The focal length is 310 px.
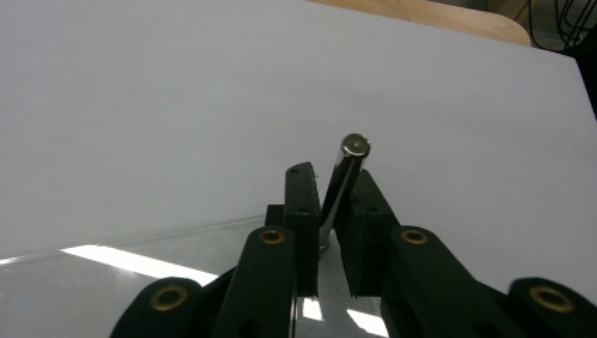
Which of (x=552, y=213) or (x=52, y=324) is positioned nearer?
(x=52, y=324)

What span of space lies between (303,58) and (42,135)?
13.5cm

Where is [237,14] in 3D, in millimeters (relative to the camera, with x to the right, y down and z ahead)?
(-39, -98, 194)

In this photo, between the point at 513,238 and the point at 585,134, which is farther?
the point at 585,134

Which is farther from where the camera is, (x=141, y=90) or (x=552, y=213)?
(x=141, y=90)

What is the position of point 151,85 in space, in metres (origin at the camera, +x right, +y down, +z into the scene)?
(-0.077, -0.044, 0.160)

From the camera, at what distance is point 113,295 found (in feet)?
0.352

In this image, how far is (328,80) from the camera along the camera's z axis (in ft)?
0.548

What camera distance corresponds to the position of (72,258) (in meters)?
0.113

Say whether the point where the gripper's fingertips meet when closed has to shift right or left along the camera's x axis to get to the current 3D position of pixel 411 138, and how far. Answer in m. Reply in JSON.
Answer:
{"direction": "right", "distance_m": 0.047}

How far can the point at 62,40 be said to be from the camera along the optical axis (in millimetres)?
175

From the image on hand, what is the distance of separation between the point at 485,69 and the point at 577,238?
10.1cm

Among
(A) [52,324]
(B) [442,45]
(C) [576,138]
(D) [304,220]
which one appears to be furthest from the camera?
(B) [442,45]

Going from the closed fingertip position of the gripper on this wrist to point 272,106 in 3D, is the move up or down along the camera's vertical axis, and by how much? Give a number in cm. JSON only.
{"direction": "up", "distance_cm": 3.8}

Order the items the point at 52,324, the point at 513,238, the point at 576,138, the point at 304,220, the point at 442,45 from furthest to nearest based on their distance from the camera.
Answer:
the point at 442,45 > the point at 576,138 > the point at 513,238 > the point at 52,324 > the point at 304,220

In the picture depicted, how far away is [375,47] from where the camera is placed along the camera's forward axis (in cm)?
18.3

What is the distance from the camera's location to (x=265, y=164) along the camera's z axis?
0.138 metres

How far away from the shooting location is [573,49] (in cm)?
82.1

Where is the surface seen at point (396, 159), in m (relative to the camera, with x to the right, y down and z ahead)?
(0.046, -0.004, 0.142)

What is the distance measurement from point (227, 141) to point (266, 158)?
0.069 ft

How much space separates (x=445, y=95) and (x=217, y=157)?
4.91 inches

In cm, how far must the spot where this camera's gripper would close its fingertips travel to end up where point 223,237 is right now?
4.4

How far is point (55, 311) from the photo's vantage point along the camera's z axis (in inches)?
4.09

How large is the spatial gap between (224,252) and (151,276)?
2.7 centimetres

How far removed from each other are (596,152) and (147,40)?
0.807 feet

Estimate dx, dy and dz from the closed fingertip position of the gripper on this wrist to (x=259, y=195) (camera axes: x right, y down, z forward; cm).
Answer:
(-2.5, 0.5, 1.8)

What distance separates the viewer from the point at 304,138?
0.480ft
